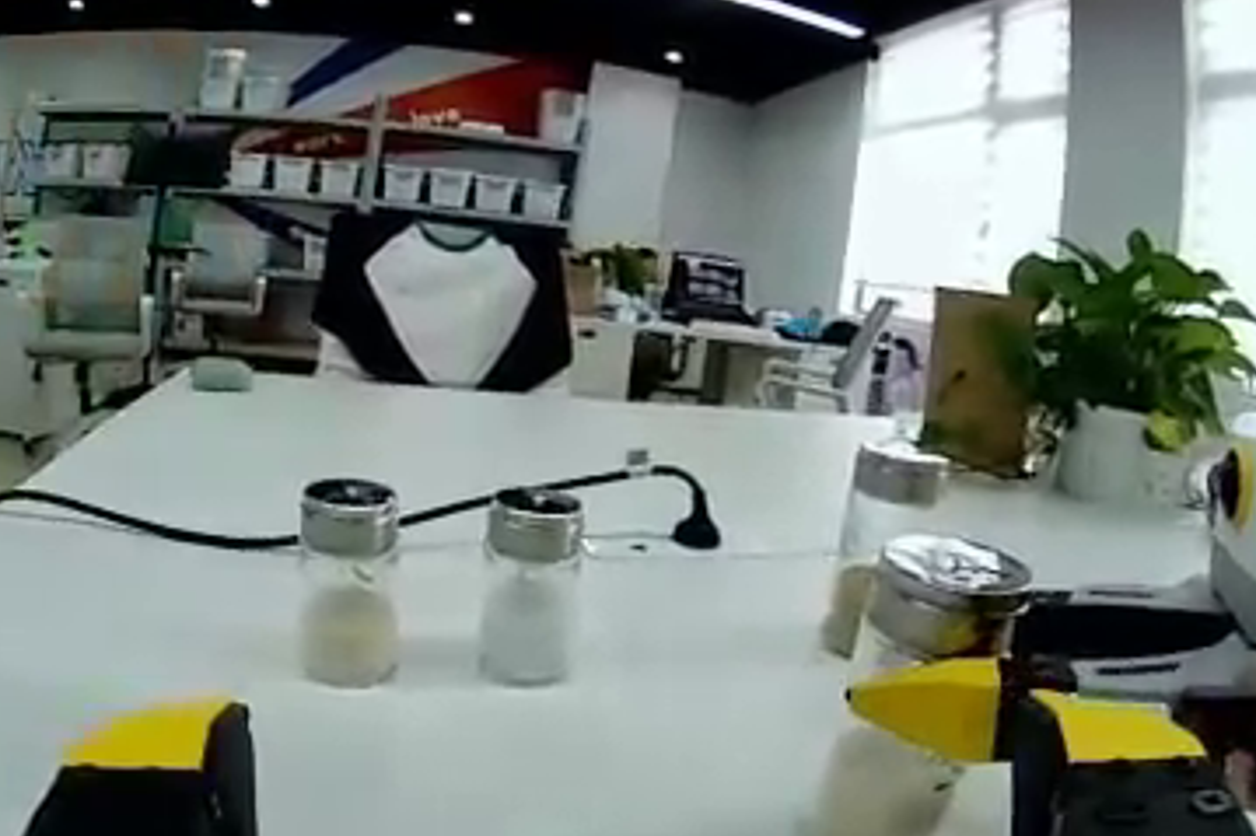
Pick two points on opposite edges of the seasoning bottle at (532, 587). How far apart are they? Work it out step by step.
True size ≈ 4.1 cm
Opposite edges: (487, 585), (577, 590)
Apparent size = √((577 - 487)² + (590 - 585)²) = 90 px
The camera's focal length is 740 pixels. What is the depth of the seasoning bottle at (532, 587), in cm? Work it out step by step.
Depth = focal length · true size / apparent size = 740 · 4.1 / 90 = 33.7 cm
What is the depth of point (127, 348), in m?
2.29
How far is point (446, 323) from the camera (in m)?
1.22
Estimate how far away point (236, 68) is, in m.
3.98
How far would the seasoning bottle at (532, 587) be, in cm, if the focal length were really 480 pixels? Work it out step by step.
Depth = focal length · true size / apparent size = 480 · 4.1 / 90 = 21.9 cm
